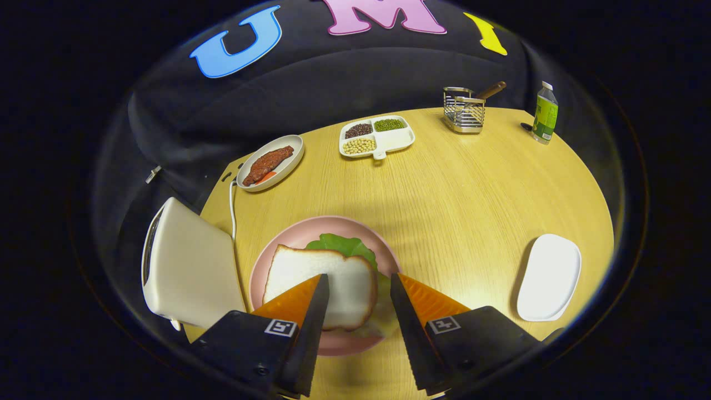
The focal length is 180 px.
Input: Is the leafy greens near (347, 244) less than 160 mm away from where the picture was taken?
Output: no
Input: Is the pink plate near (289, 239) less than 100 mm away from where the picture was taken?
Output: no
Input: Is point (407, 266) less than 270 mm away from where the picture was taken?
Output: yes
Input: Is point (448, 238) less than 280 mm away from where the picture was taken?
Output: yes
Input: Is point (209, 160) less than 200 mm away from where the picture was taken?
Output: no
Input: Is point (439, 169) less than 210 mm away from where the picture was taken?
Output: no
